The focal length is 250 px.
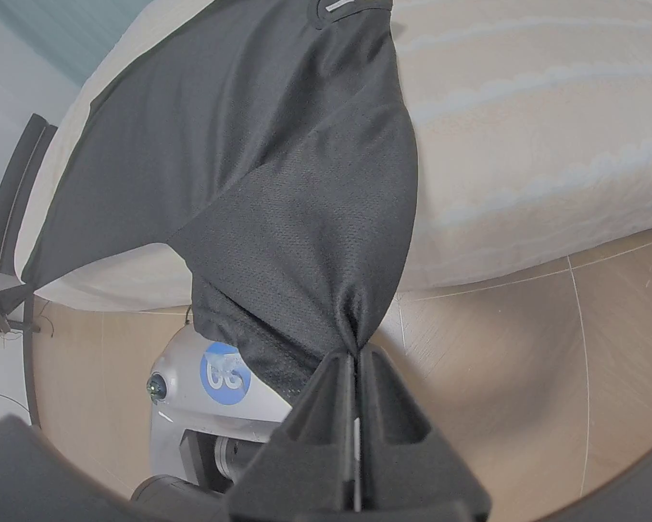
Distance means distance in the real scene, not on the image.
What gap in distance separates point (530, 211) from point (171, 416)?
21.41 inches

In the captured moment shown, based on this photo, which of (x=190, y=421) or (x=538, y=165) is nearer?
(x=538, y=165)

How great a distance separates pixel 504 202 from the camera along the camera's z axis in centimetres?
12.9

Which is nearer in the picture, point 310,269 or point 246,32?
point 310,269

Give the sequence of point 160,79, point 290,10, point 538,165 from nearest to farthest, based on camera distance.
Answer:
point 538,165 < point 290,10 < point 160,79

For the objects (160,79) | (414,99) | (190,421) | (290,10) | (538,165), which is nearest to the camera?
(538,165)

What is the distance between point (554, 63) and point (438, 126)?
4.78 inches

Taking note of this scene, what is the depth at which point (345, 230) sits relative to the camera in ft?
0.399

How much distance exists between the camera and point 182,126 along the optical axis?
0.225 metres

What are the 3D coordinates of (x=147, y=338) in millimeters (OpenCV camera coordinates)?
(-614, 283, 764)

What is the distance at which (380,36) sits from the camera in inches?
5.94

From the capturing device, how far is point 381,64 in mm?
150

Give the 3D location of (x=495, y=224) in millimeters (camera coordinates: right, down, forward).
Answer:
(113, -21, 143)

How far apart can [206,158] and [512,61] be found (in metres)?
0.262

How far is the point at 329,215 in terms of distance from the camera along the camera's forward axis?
0.128m

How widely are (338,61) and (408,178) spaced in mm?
118

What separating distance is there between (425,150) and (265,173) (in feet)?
0.336

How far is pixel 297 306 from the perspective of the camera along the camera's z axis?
122 millimetres

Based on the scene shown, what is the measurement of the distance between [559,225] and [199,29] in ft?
1.780

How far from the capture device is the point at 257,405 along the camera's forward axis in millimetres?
312

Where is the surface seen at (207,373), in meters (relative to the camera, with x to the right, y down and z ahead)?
(-0.176, 0.170, 0.348)

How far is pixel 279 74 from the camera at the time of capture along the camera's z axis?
0.598 ft

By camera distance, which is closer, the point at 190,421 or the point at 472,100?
the point at 472,100
